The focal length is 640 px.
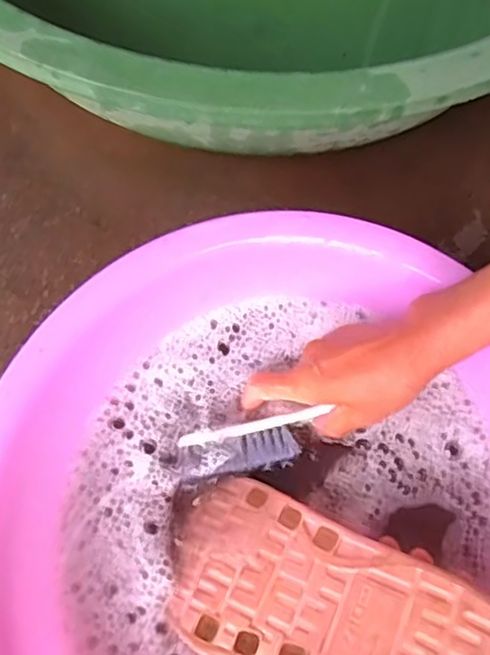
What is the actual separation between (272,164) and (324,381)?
0.24 meters

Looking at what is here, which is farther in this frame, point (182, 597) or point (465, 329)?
point (182, 597)

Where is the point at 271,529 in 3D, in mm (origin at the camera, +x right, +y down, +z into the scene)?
(19, 125, 451)

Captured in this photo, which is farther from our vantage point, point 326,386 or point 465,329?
point 326,386

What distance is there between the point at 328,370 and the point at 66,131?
1.258ft

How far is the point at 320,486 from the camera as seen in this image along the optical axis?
18.70 inches

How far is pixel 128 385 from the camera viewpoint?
497 millimetres

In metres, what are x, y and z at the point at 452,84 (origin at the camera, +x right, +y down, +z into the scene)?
(0.148, -0.172, 0.420)

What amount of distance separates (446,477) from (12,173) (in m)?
0.46

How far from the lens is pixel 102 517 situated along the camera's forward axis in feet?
1.55

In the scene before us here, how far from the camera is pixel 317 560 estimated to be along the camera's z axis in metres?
0.43

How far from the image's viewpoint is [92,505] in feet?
1.56

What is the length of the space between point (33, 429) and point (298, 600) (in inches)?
7.82

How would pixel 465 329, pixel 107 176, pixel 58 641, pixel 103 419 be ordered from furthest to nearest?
pixel 107 176, pixel 103 419, pixel 58 641, pixel 465 329

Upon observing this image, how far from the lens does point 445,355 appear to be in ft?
1.32

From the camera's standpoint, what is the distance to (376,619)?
0.39 metres

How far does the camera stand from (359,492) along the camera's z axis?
1.537 ft

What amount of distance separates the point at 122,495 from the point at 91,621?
72 millimetres

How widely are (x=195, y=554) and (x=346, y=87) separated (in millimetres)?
327

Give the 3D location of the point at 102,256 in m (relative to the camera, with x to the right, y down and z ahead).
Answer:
(-0.126, -0.067, 0.576)

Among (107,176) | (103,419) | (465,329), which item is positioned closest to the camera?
(465,329)

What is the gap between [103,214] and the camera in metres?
0.60
